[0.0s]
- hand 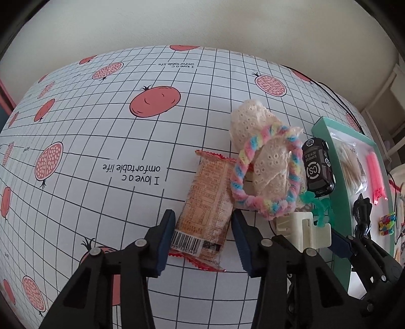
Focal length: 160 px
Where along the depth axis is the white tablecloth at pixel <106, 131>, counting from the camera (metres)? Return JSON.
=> {"answer_m": 0.162}
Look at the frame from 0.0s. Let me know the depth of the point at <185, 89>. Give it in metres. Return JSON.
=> {"answer_m": 0.197}
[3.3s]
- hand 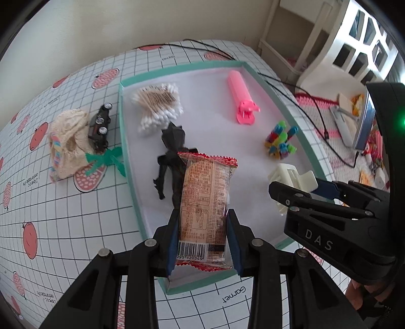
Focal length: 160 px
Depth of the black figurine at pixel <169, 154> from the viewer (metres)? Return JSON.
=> {"answer_m": 0.155}
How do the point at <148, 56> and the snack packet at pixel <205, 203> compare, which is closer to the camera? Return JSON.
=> {"answer": "snack packet at pixel <205, 203>"}
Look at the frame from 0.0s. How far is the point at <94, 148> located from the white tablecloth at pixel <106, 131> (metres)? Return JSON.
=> {"answer_m": 0.026}
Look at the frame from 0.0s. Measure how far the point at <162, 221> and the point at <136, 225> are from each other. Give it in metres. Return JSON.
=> {"answer_m": 0.043}
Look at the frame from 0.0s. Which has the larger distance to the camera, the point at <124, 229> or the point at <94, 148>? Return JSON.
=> {"answer": "point at <94, 148>"}
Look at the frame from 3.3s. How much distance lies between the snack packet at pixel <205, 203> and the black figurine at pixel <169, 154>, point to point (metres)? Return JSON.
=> {"answer_m": 0.070}
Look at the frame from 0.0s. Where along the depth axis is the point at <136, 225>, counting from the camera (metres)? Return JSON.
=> {"answer_m": 0.125}
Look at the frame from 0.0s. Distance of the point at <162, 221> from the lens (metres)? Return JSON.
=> {"answer_m": 0.099}
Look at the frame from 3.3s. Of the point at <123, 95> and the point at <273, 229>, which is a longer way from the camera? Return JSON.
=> {"answer": "point at <123, 95>"}
